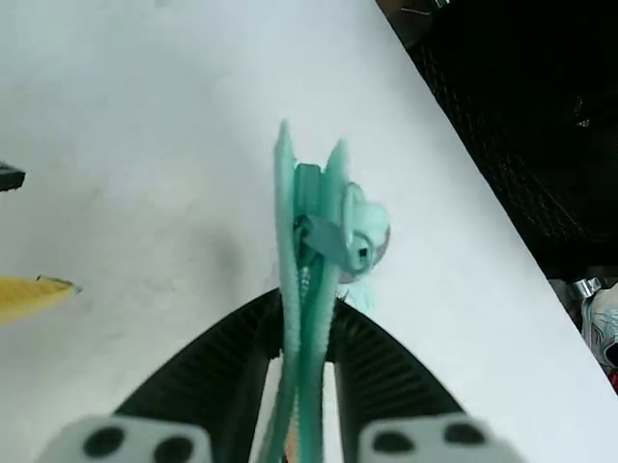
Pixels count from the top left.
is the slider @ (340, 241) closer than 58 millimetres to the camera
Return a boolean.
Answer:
false
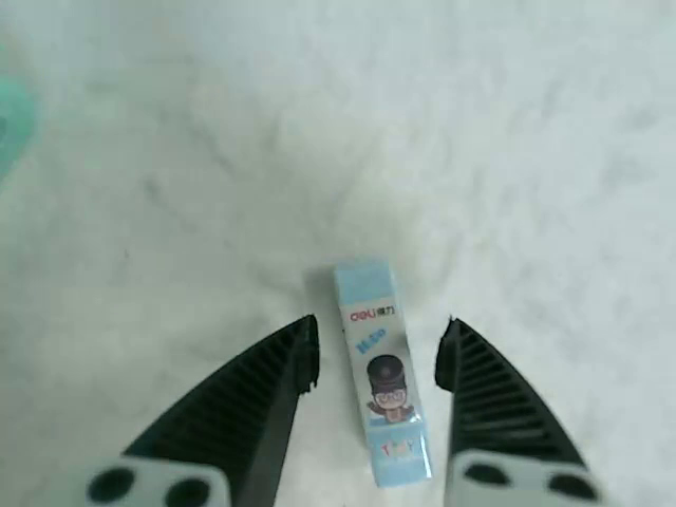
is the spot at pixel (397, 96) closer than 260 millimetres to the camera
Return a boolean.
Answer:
true
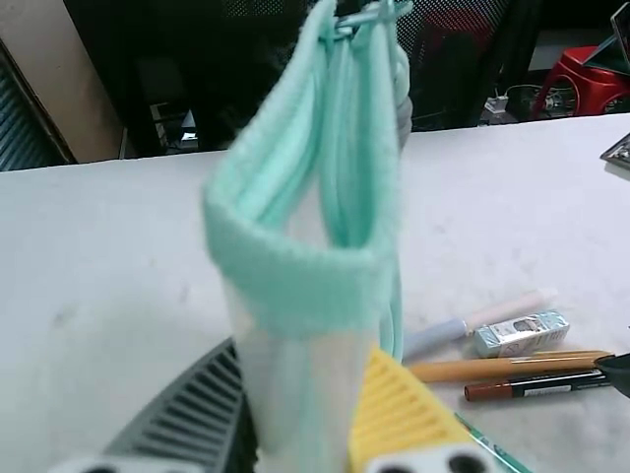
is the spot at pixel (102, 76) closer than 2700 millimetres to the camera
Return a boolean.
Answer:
true
